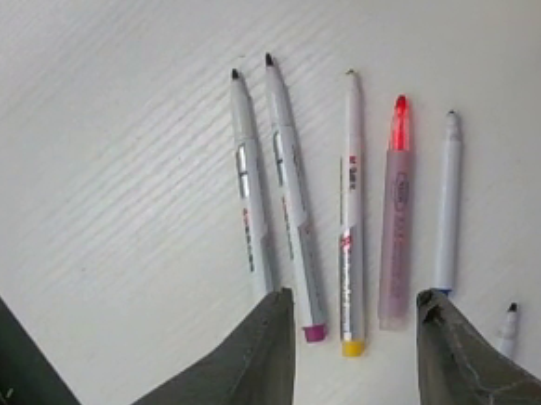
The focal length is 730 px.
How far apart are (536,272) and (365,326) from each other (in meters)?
0.080

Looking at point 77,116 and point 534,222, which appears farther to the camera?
point 77,116

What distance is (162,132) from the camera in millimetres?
359

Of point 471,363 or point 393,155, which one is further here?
point 393,155

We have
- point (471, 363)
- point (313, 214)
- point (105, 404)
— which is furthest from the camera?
point (105, 404)

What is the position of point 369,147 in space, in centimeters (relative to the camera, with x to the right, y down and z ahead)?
(4.5, -2.5, 33.0)

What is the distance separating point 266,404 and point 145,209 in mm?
271

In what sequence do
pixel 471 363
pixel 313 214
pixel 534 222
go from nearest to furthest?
pixel 471 363 < pixel 534 222 < pixel 313 214

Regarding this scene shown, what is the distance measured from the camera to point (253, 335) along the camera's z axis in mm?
117

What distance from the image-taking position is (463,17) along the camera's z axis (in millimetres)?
321

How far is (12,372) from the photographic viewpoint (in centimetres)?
37.8

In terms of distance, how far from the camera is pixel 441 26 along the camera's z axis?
324 millimetres

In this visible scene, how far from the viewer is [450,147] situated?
0.315 meters

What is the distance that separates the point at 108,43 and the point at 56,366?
0.527 ft

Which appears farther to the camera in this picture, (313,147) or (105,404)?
(105,404)

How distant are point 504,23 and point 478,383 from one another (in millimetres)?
259

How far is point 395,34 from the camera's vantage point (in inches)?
12.96

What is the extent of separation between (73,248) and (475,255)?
0.194 meters

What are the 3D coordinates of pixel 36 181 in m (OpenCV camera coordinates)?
(-0.114, -0.010, 0.377)

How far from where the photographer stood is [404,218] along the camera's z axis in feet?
1.045

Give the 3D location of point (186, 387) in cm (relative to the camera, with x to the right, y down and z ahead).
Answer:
(-1.1, 2.4, 9.6)

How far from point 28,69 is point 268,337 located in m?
0.301

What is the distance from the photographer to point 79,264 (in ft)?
1.209
